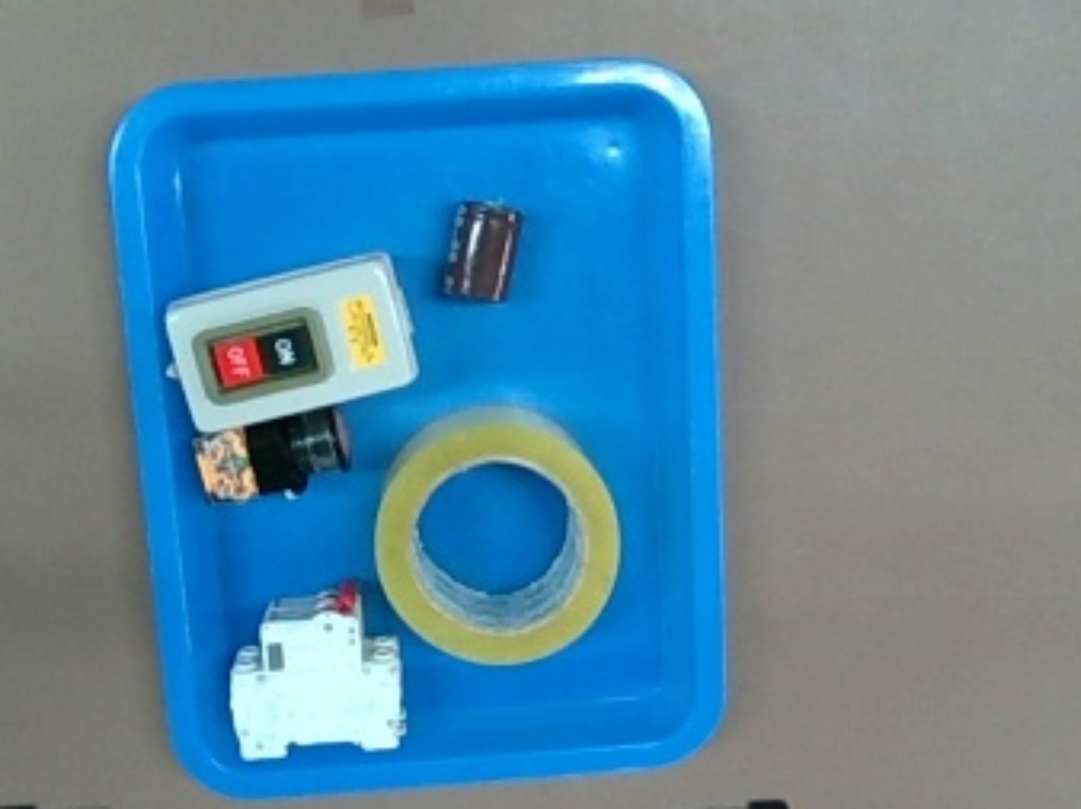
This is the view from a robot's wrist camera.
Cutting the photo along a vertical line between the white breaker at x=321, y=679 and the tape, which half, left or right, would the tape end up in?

Right.

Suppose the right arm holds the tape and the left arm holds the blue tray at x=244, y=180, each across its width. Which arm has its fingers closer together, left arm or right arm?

Right arm.

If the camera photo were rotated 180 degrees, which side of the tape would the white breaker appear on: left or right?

Right.

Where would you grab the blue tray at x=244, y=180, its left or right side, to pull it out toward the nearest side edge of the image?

Left.

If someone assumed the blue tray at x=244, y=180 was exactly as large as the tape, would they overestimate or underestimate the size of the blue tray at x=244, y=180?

Underestimate.

